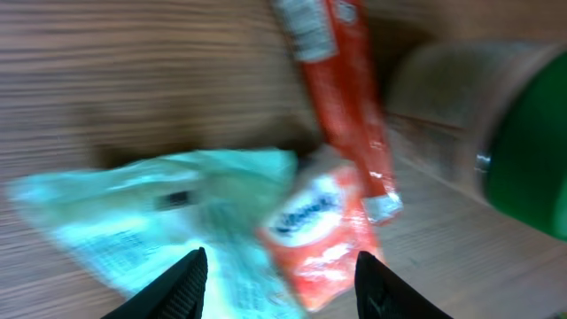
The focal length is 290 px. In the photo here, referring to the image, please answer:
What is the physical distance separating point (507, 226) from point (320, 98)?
247 mm

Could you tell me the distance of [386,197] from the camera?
14.8 centimetres

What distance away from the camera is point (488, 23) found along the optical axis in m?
0.16

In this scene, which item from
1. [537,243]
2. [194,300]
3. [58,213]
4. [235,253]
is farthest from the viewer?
[537,243]

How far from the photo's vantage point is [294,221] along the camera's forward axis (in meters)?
0.12

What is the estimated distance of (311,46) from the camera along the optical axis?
0.11m

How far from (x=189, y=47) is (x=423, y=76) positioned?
0.318ft

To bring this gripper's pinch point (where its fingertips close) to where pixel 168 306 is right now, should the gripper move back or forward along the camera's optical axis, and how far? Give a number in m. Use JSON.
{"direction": "back", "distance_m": 0.029}

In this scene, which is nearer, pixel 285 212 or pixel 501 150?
pixel 501 150

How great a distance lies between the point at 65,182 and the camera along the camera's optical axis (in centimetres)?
10.4

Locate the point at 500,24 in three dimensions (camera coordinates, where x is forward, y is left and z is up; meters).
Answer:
(0.161, -0.124, 0.076)

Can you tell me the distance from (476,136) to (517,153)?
0.044 ft

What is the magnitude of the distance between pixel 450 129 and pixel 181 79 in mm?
104

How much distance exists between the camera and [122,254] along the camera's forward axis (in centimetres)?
11.5

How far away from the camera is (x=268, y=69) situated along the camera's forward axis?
0.12 m

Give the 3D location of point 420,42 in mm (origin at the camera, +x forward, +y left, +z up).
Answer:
(145, -71, 59)

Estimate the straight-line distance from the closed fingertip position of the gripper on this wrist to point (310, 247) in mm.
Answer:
39

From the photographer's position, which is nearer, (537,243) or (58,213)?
(58,213)

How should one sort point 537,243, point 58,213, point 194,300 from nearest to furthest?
1. point 194,300
2. point 58,213
3. point 537,243

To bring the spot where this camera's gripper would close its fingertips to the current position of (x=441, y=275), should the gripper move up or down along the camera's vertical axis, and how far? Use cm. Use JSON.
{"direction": "down", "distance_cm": 6.6}

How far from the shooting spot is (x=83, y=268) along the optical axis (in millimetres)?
124

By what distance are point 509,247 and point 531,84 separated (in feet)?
0.87

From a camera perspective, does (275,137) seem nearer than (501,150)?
No

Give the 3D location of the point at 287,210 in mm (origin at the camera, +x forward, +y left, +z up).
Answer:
(123, -3, -22)

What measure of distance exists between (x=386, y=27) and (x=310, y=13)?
0.05 meters

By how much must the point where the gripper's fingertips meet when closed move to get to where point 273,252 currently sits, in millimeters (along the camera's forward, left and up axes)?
(34, 3, -7)

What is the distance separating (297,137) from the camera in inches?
5.49
